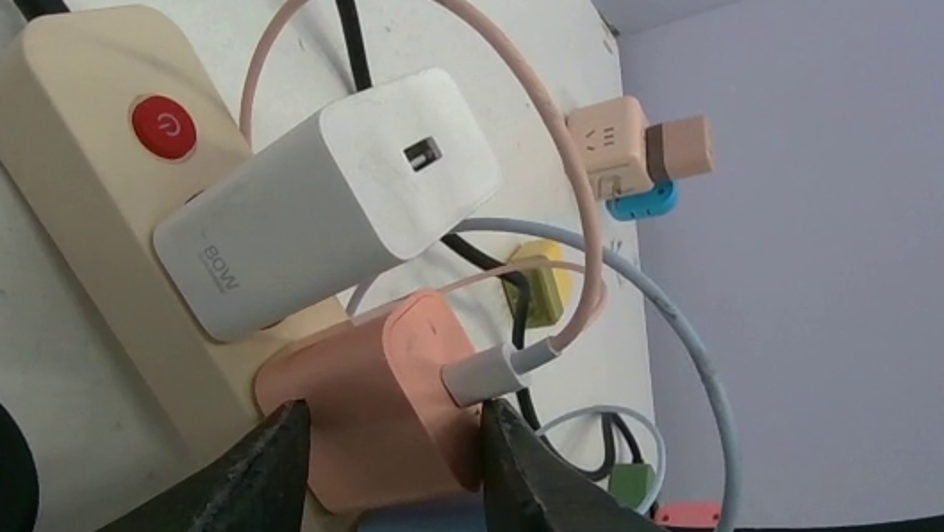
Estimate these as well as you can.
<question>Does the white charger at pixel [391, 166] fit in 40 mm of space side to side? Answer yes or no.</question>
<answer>yes</answer>
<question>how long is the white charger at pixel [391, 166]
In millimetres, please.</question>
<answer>about 73 mm</answer>
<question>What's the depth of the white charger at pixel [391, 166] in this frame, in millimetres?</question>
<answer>about 126 mm</answer>
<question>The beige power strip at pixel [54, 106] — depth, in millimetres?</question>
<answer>about 143 mm</answer>
